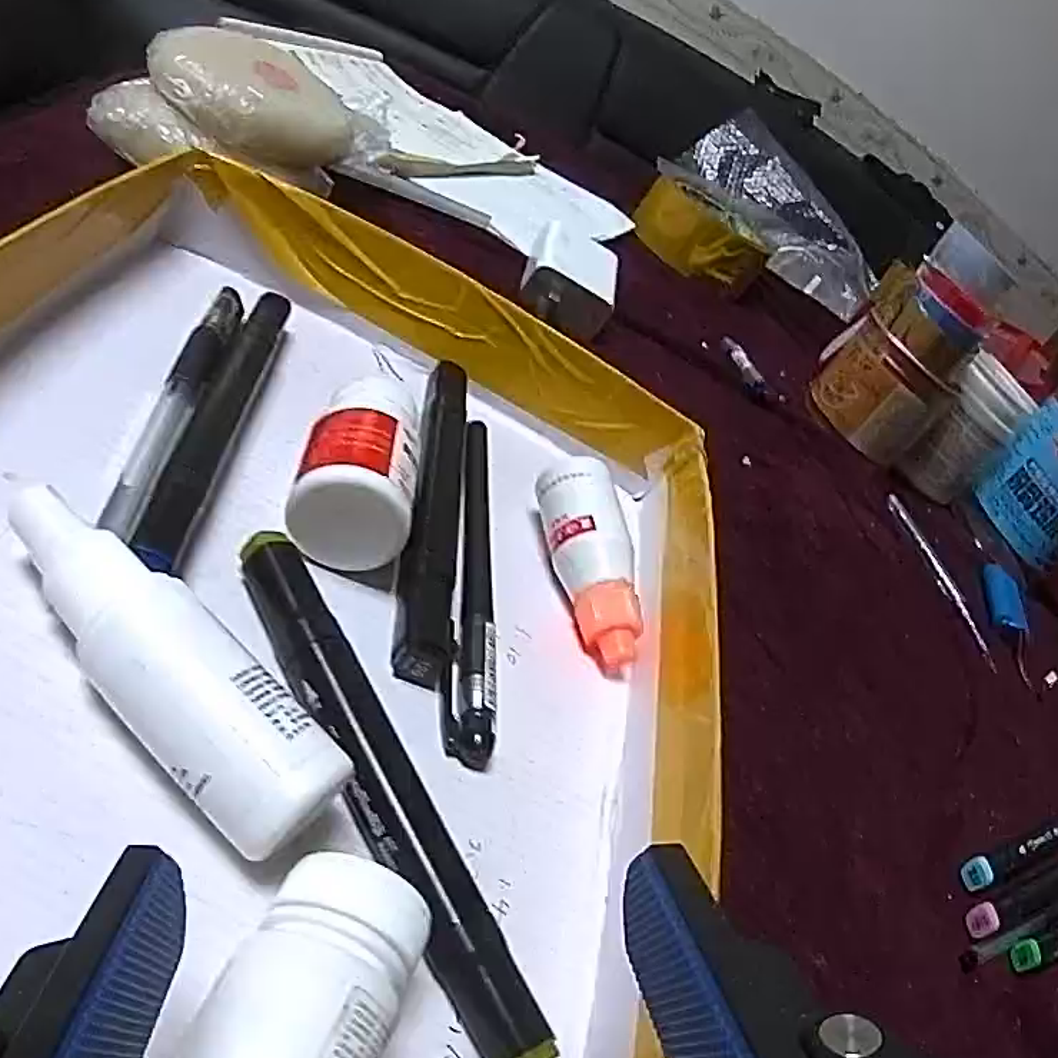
Query: I'm about to grab the spray bottle at column 190, row 676. How wide is it?
Result: 1.2 inches
Query: The white pill bottle at column 305, row 1020 — depth?
Result: 5.5 inches
Query: which is deeper the spray bottle at column 190, row 676 or the yellow-rimmed tray
Result: the yellow-rimmed tray
